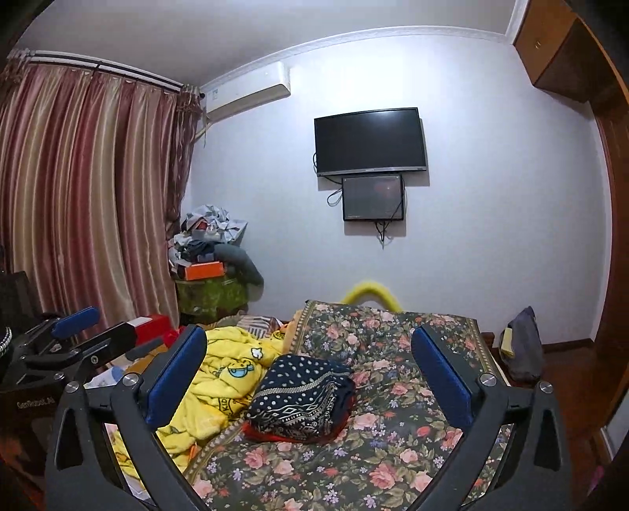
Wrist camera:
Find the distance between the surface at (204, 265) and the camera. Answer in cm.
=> Approximately 155.9 cm.
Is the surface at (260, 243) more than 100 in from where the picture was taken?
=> no
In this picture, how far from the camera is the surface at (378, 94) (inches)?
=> That's 53.9 in.
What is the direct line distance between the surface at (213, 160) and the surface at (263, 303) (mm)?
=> About 1388 mm.
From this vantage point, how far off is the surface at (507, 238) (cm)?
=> 118.3 cm or so.
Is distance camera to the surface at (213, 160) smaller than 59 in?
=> no
